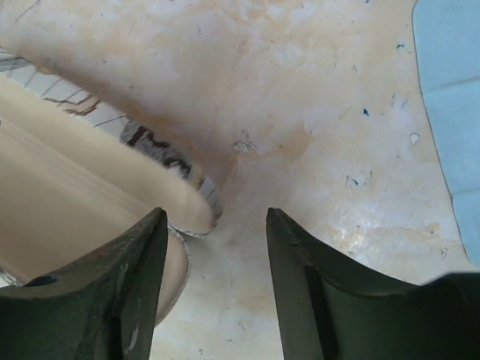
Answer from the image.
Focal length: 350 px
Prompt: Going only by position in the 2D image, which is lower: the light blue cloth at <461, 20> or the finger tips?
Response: the finger tips

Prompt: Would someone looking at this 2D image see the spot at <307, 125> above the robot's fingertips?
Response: yes

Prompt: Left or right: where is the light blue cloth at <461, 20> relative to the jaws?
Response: right

